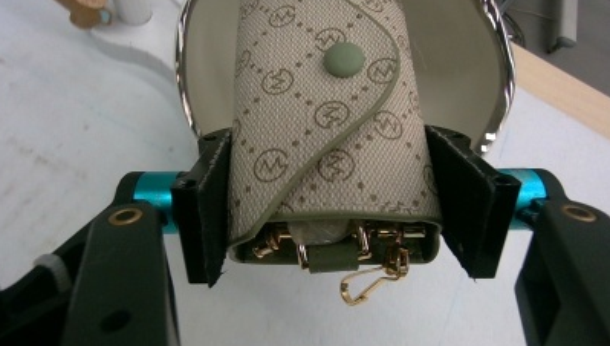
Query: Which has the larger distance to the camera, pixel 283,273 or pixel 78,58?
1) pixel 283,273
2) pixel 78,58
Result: 2)
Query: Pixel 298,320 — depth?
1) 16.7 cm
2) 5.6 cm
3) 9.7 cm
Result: 1)
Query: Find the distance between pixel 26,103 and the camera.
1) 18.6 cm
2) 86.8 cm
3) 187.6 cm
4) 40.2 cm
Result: 1)
